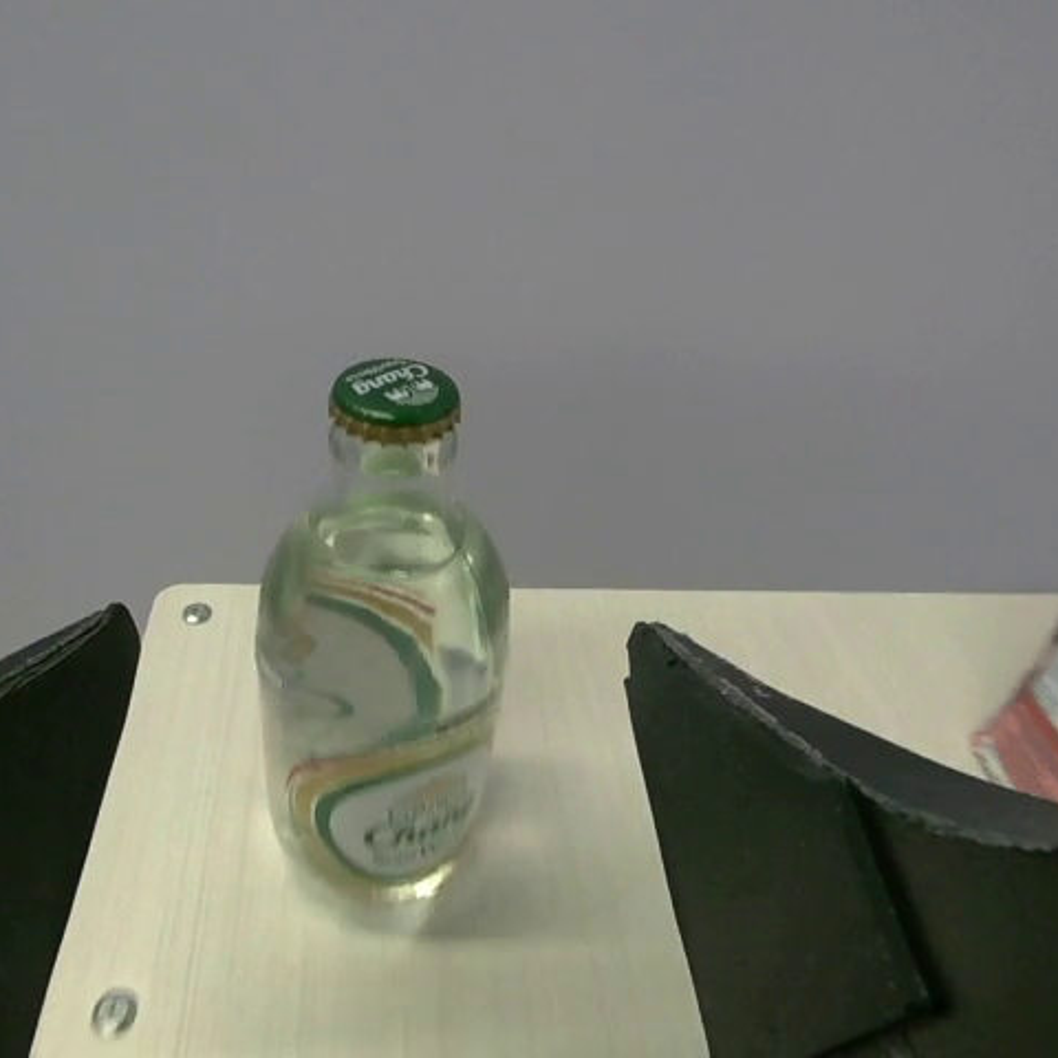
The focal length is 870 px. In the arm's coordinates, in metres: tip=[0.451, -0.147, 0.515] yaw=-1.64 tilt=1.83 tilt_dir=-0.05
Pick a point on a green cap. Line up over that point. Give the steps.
Green cap: at (397, 397)
Spot straight below the gripper: (349, 1040)
Offset right in the picture ≈ 0.001 m
Offset up in the picture ≈ 0.053 m
Picture right, in the arm's axes = (cos(yaw), sin(yaw)) = (cos(-1.64), sin(-1.64)) = (-0.069, -0.998)
Picture up, in the arm's axes = (-sin(yaw), cos(yaw)) = (0.998, -0.069)
Move = offset right × picture right + offset up × picture up = 0.001 × (-0.069, -0.998) + 0.053 × (0.998, -0.069) = (0.053, -0.005) m
Goal = tip + move = (0.451, -0.147) + (0.053, -0.005) = (0.504, -0.152) m
Distance to move = √(0.053² + (-0.005)²) = 0.053 m
Lined up already (within 0.02 m)? 0.053 ≥ 0.02, so no
